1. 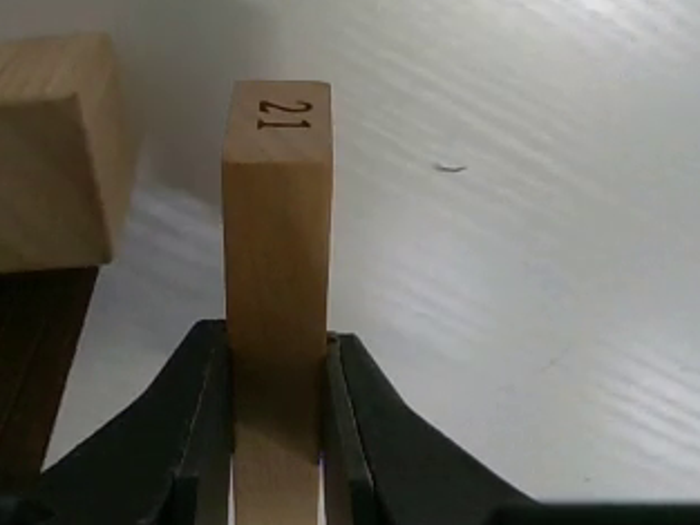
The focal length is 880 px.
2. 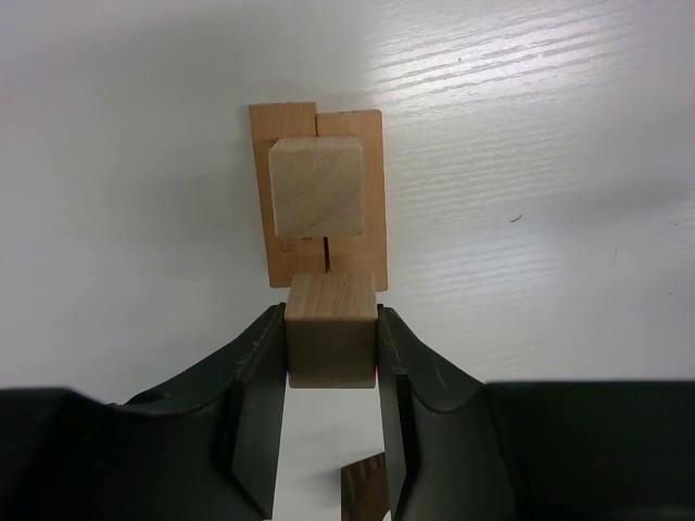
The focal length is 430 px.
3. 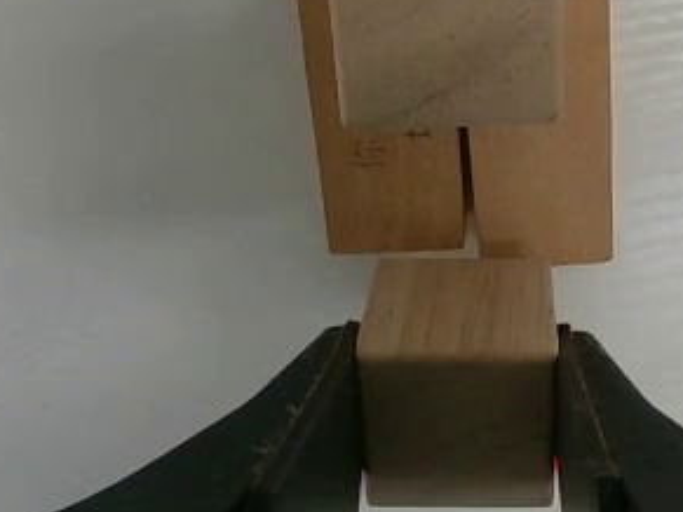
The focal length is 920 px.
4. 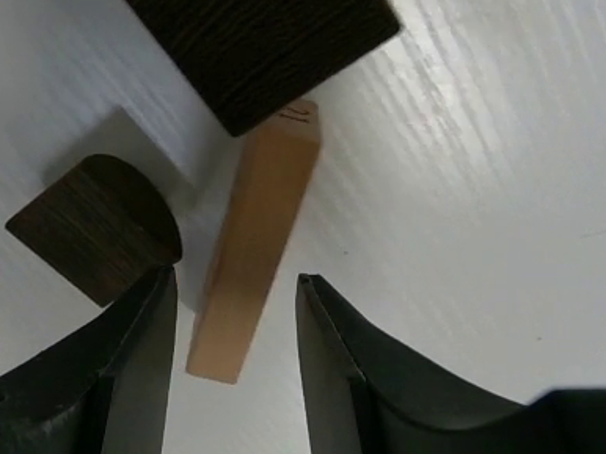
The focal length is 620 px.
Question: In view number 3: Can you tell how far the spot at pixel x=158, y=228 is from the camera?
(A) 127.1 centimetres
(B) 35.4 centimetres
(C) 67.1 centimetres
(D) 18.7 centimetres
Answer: (D)

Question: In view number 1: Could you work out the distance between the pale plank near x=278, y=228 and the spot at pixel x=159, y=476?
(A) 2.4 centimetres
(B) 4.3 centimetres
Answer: (B)

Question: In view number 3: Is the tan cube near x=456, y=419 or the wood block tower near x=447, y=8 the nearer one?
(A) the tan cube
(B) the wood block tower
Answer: (B)

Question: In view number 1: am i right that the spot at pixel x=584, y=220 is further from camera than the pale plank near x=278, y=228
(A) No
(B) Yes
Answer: (B)

